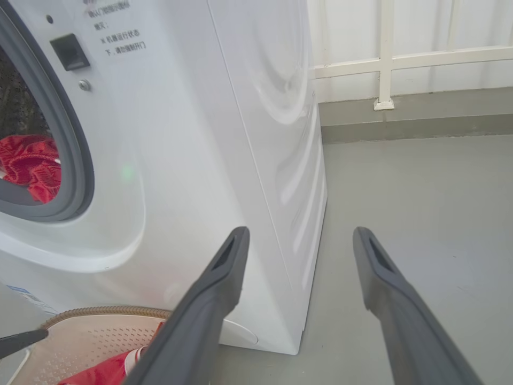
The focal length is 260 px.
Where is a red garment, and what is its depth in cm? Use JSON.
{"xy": [26, 162], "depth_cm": 32.3}
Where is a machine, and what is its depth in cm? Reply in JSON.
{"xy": [191, 160], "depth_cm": 18.1}
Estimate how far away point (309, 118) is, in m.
0.421
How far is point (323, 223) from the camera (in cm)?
60.2
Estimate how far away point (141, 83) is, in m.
0.153
